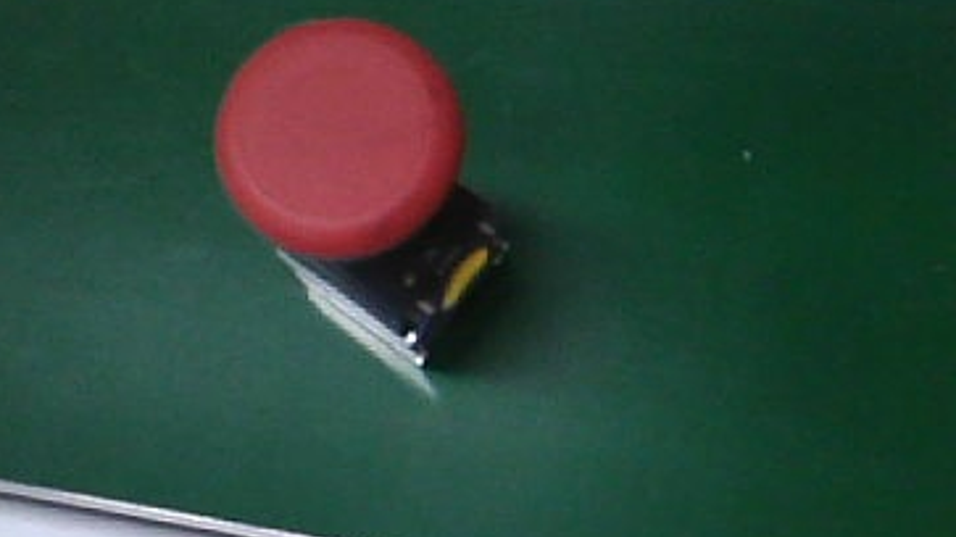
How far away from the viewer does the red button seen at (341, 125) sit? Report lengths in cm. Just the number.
19.7
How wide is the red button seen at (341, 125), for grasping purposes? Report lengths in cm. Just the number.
3.8
